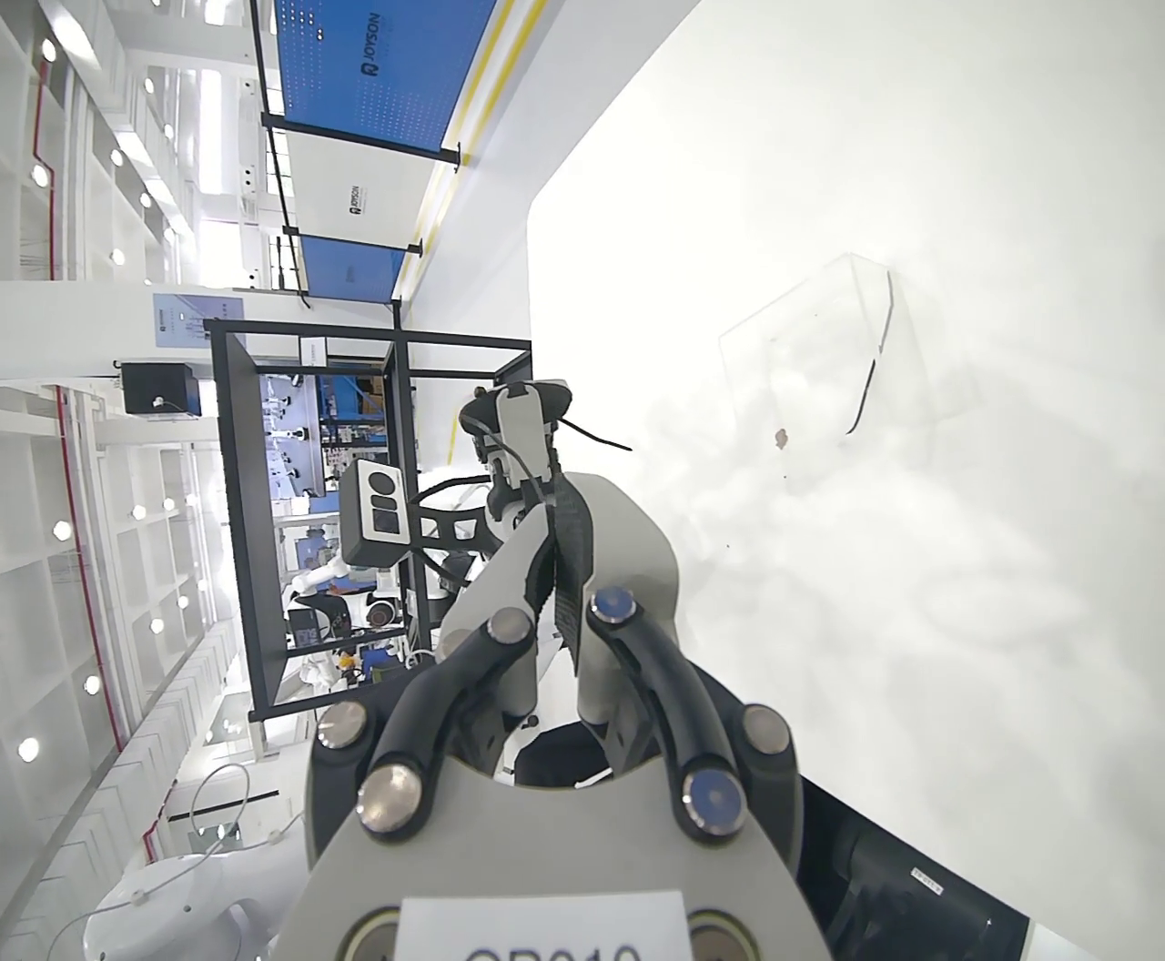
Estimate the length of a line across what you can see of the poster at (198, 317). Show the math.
Actual span ≈ 43.0 cm
Edges: (198, 295), (198, 347)
Apparent span = 347 − 295 = 52 px
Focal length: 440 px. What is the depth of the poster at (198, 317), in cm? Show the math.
Depth = focal length × actual span ÷ apparent span = 440 × 43.0 ÷ 52 = 363.8 cm
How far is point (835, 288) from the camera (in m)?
0.263
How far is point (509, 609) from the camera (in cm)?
8.8
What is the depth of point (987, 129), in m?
0.182
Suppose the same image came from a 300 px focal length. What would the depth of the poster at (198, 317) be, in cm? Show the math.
Depth = focal length × actual span ÷ apparent span = 300 × 43.0 ÷ 52 = 248.1 cm
